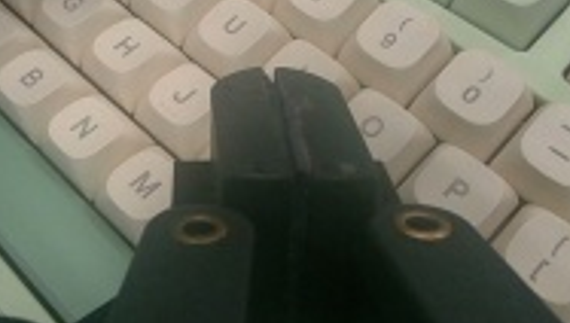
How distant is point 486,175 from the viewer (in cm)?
12.4

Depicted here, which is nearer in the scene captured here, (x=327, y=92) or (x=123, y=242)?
(x=327, y=92)

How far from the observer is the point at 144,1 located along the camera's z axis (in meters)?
0.15

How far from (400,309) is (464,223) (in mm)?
16

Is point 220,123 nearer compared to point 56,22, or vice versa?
point 220,123

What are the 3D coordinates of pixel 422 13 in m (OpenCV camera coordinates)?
(0.028, -0.030, 0.137)

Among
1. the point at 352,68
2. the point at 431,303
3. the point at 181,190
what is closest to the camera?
the point at 431,303

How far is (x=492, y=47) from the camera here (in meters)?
0.14

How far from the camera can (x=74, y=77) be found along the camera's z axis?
13.9cm

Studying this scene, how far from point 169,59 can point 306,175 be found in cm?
6.8

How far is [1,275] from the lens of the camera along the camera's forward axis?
4.85 inches

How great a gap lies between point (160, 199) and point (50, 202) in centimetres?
2.2

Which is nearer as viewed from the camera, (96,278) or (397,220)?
(397,220)

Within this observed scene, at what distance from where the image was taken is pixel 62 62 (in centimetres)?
14.2

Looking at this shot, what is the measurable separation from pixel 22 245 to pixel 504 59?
0.10 metres

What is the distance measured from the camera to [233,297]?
64 mm

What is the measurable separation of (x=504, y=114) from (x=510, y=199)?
0.63 inches

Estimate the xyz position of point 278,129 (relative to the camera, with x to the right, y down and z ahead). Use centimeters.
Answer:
(-0.1, -0.5, 9.2)

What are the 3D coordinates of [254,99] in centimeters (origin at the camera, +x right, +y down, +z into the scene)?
(-0.5, -0.9, 10.0)

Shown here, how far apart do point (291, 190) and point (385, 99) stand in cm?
5.6

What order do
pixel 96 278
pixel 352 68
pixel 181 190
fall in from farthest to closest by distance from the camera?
pixel 352 68, pixel 96 278, pixel 181 190

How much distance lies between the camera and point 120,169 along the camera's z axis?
0.13 m

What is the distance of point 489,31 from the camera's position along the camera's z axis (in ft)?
0.47
